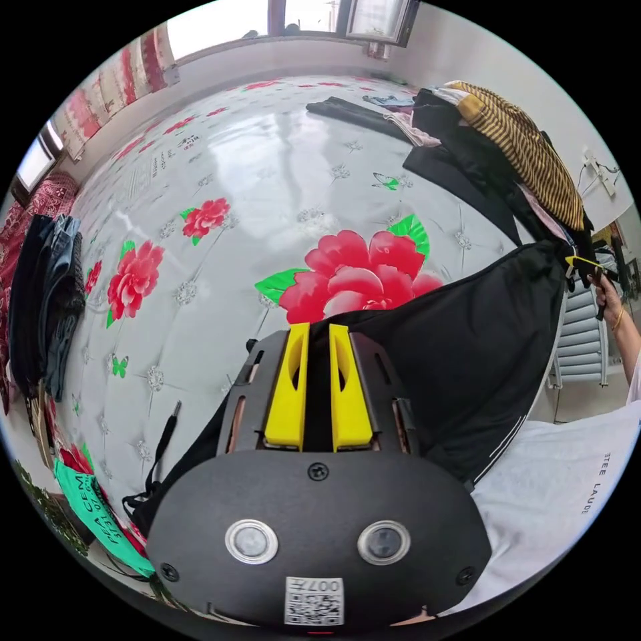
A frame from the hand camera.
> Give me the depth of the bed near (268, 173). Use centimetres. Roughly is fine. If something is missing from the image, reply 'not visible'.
26 centimetres.
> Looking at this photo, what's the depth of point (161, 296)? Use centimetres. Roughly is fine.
21 centimetres.
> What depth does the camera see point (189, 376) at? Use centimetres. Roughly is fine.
19 centimetres.
